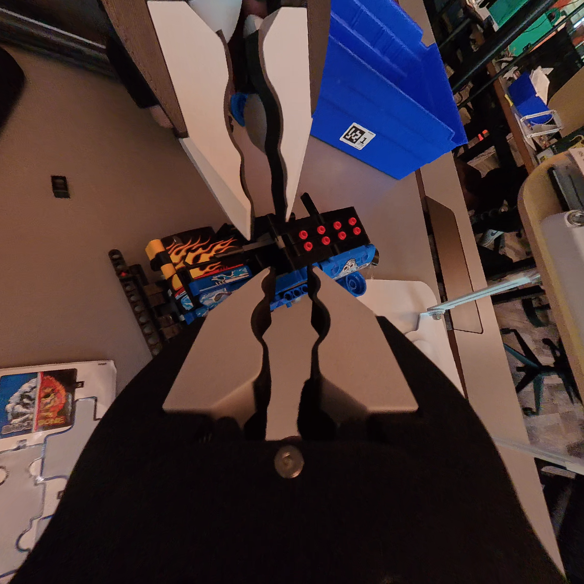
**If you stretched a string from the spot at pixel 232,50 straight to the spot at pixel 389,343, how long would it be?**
16.1 cm

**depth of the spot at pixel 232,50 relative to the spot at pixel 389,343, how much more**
4.3 cm

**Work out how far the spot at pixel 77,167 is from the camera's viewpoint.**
18.4 cm

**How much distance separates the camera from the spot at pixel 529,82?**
148.7 cm

